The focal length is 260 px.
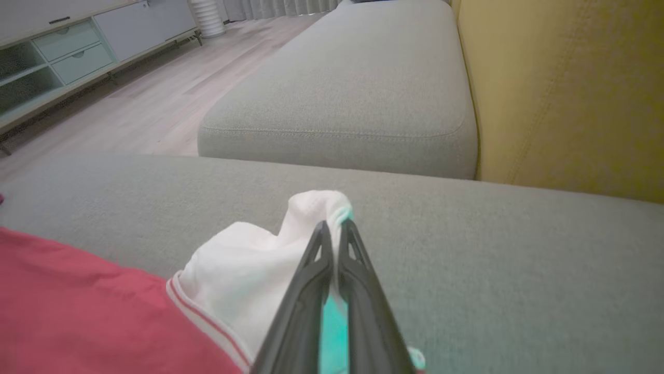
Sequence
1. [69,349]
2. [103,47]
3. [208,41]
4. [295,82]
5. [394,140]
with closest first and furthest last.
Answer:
1. [69,349]
2. [394,140]
3. [295,82]
4. [103,47]
5. [208,41]

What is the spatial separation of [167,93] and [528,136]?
2097 mm

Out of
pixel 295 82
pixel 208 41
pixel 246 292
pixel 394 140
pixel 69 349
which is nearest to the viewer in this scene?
pixel 246 292

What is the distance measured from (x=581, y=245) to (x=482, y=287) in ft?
0.326

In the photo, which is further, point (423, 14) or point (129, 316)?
point (423, 14)

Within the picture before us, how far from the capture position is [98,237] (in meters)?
0.259

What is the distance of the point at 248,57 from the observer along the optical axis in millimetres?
2071

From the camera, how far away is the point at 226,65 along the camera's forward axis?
6.545 feet

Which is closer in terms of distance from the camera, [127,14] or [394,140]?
[394,140]

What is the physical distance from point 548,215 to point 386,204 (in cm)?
14.4

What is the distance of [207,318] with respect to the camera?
0.134 metres

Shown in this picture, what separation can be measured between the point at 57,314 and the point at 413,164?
44.2 centimetres

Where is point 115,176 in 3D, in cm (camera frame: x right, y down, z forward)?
(-30.8, -4.4, 35.5)

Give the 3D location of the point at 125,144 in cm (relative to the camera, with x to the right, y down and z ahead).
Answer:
(-105.0, -32.1, 127.1)

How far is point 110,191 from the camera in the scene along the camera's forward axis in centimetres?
32.5

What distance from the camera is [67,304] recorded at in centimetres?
18.0

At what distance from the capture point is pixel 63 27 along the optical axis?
1561mm

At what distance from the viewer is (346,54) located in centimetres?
61.2

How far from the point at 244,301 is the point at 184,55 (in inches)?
122.62

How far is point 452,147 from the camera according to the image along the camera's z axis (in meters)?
0.414

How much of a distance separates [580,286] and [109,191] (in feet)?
1.626

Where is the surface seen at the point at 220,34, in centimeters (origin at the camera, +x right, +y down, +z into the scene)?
(-130.1, -202.1, 291.1)
